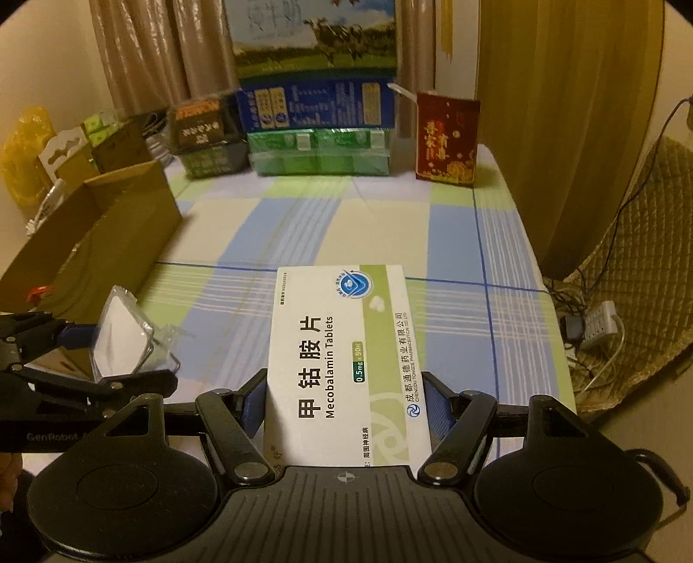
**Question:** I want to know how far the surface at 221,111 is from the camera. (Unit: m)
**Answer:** 0.516 meters

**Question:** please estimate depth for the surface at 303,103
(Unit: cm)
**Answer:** 47.9 centimeters

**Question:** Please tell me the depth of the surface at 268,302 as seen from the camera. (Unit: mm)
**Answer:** 390 millimeters

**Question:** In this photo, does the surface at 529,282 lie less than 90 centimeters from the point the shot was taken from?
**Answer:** yes

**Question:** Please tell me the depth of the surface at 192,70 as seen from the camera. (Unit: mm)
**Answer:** 1207 millimeters

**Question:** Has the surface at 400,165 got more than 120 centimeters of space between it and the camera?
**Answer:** no

